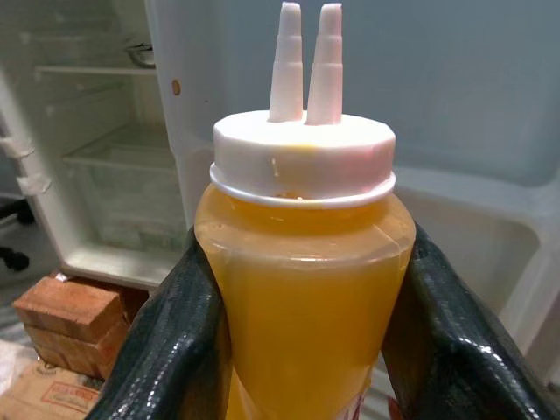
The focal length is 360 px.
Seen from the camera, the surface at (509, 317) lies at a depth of 27 cm.
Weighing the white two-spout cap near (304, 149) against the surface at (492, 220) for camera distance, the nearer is the white two-spout cap near (304, 149).
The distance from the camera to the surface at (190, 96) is 37 cm.
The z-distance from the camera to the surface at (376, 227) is 6 cm.
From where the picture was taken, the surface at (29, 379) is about 83 cm away.
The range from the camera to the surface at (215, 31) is 34 cm.
